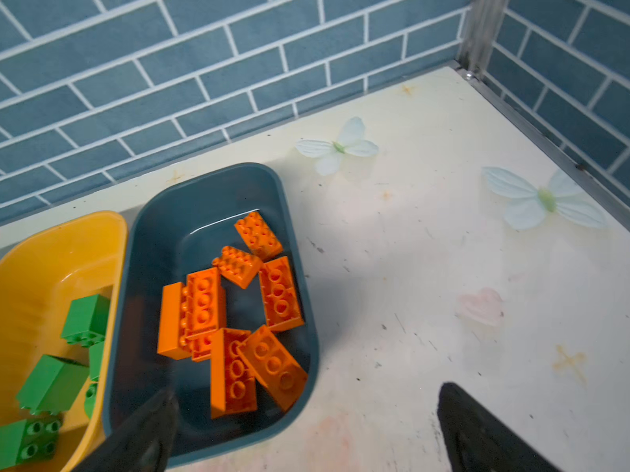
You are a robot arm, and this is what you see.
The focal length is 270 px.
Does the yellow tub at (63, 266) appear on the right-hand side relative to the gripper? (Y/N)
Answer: N
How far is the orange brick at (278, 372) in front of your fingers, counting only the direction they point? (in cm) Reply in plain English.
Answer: The orange brick at (278, 372): 9.6 cm.
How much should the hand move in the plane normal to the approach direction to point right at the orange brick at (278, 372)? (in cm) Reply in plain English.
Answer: To line the gripper up with the orange brick at (278, 372) in its own frame, it should move 2.0 cm left and 10.5 cm down.
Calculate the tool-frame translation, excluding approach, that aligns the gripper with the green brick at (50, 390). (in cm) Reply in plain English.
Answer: The sideways and vertical offset from the gripper's axis to the green brick at (50, 390) is 23.3 cm left and 13.4 cm down.
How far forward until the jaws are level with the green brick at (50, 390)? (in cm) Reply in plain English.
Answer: 10.4 cm along the approach axis.
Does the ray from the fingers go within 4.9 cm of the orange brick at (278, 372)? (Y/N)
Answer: N
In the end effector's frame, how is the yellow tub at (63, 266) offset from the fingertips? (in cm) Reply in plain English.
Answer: In the end effector's own frame, reaching the yellow tub at (63, 266) takes a move of 30.0 cm left, 8.4 cm down and 23.0 cm forward.
